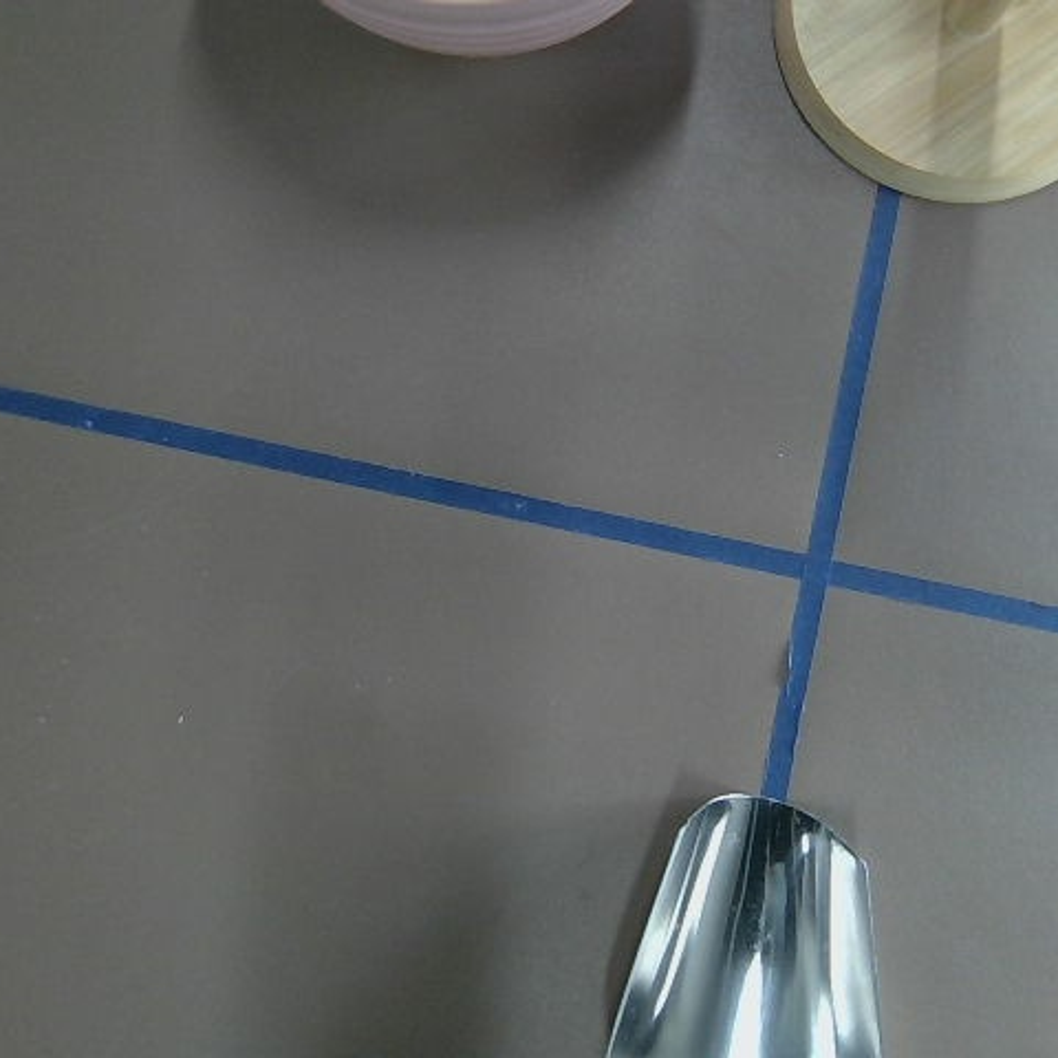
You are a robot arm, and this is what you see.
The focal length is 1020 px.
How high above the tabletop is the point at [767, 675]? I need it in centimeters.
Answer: Roughly 0.0 cm
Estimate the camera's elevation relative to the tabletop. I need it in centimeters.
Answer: Roughly 39.6 cm
